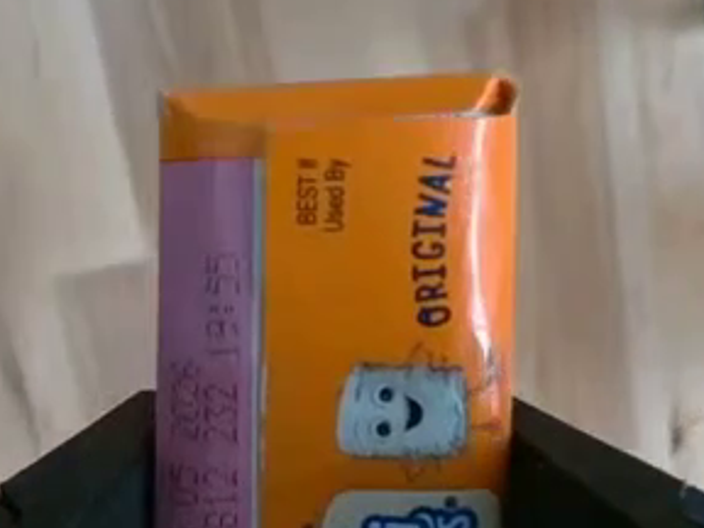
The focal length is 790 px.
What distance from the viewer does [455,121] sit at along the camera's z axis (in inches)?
3.35

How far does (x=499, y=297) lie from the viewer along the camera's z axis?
8.8 cm

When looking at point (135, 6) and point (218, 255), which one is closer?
point (218, 255)

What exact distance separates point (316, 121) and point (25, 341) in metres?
0.203

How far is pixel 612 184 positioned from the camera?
0.295m

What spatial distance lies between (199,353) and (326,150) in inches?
1.01

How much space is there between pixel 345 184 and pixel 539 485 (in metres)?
0.037

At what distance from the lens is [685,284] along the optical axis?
308 millimetres

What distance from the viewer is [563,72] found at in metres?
0.283

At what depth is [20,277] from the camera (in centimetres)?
25.0

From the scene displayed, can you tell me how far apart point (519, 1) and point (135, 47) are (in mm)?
128

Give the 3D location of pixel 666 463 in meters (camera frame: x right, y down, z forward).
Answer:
(0.119, 0.077, 0.319)

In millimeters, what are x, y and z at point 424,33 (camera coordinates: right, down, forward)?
(23, -76, 270)

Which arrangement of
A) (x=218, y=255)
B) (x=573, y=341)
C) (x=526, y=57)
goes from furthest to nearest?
(x=573, y=341) > (x=526, y=57) > (x=218, y=255)

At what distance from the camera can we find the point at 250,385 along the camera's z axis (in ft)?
0.277

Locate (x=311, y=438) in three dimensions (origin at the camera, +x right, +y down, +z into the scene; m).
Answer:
(-0.005, 0.019, 0.085)

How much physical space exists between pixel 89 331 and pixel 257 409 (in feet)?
0.625

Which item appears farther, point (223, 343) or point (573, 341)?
point (573, 341)

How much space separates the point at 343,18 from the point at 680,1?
4.66 inches

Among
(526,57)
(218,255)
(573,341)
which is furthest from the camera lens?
(573,341)

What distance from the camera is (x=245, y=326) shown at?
84mm

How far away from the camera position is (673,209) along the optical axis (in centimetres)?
30.2
